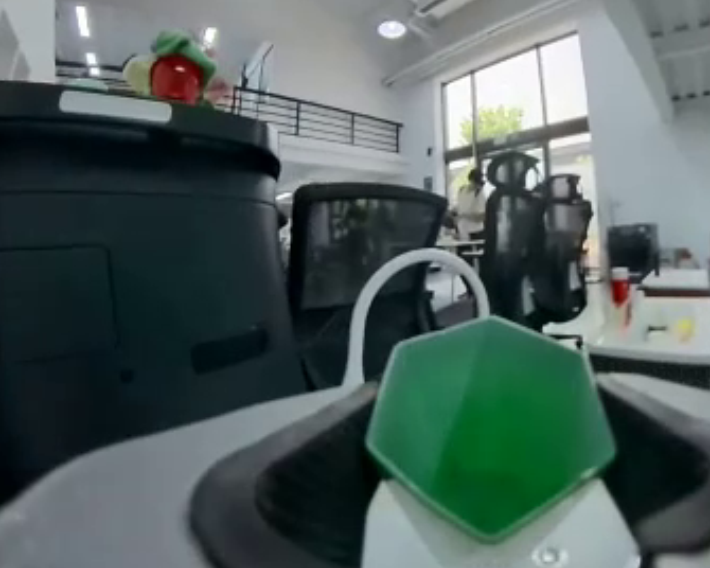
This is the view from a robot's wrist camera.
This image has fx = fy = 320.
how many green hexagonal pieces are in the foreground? There's one green hexagonal piece in the foreground.
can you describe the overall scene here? It's a bright indoor workspace with a high ceiling, tall windows and a railed upper level. Black office chairs and white tables fill the background, and a large dark plastic object stands on the left with something red and green on top. In front is a green hexagonal piece with white and black parts around it.
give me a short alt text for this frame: Wrist-camera view of a bright, high-ceilinged office with a green hexagonal piece on the gripper in the foreground.
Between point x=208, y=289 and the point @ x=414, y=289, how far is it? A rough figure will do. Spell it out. Seven hundred twenty millimetres.
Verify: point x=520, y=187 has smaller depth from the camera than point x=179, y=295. No.
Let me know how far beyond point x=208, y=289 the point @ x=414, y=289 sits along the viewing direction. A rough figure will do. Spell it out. Six hundred two millimetres.
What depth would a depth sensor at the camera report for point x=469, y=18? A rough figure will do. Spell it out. Four thousand one hundred nine millimetres.
